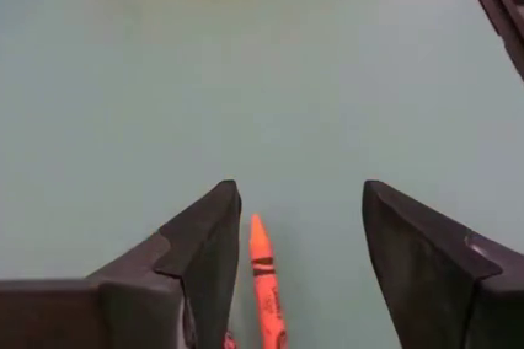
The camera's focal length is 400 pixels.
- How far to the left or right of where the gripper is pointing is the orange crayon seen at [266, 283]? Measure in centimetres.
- left: 1.0 cm
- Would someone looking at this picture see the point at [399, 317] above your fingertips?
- no
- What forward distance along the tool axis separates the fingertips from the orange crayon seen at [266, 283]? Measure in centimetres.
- 1.9 cm
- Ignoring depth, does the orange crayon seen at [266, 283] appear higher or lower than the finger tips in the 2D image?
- lower
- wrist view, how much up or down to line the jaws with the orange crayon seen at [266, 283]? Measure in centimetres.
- down: 4.5 cm
